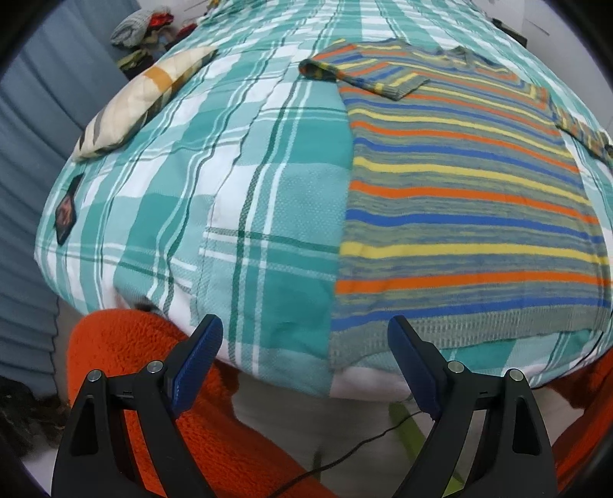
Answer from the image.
Point to the plaid bedspread, then give the depth in m.
column 238, row 161, 0.22 metres
Measured from the camera, is the surface at column 381, row 119 farther than the surface at column 475, row 281?
yes
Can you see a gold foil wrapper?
no
Point to a bed.
column 238, row 199
How far is the pillow from me, looking through this camera, in m? A rough figure will do.
0.32 metres
